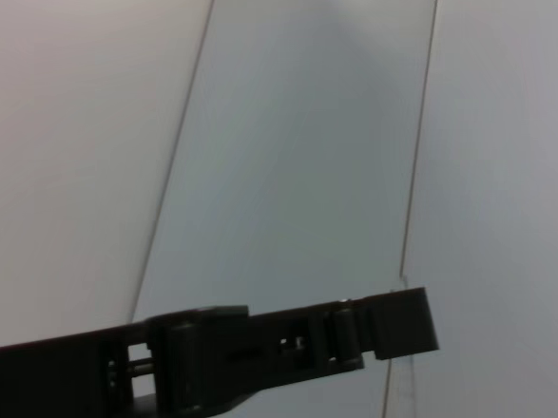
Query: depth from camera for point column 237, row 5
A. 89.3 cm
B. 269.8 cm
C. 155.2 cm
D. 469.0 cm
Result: A
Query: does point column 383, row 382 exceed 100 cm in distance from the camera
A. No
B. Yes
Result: A
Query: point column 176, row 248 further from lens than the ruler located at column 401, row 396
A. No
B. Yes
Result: B
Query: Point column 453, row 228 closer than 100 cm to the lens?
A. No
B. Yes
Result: B
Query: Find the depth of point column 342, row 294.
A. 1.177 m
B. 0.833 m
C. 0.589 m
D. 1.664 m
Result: C
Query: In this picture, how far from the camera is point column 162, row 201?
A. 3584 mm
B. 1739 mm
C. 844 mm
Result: C
